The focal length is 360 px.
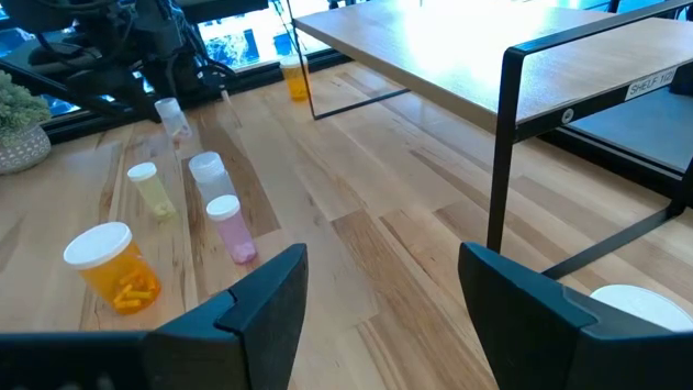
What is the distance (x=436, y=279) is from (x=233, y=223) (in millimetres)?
173

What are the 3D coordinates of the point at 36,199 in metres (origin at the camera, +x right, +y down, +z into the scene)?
(-0.413, 0.006, 0.478)

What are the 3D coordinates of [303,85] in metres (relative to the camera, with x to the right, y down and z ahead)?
(-0.075, -0.192, 0.624)

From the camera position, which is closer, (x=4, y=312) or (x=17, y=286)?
(x=4, y=312)

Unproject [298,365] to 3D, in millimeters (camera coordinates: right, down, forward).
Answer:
(-33, 116, 239)

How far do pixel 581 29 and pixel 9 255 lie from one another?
540 mm

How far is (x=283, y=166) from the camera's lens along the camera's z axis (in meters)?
0.46

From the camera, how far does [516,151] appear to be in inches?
16.10

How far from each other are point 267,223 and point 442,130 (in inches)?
10.33

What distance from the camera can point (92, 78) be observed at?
1.417 feet

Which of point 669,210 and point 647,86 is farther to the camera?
point 669,210

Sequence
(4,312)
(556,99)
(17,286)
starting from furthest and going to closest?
(17,286), (4,312), (556,99)

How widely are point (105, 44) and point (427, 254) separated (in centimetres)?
45.8

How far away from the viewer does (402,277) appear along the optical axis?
28.6cm

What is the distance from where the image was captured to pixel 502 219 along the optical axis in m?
0.20

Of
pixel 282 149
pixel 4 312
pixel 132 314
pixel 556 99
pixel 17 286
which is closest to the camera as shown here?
pixel 556 99

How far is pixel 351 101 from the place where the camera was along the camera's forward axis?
598 millimetres

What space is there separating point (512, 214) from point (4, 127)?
67.5cm

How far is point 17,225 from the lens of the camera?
432 mm

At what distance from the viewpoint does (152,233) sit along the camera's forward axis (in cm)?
38.2

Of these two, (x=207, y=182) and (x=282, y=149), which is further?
(x=282, y=149)

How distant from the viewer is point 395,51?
11.11 inches

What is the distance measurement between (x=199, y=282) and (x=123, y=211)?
0.19 m
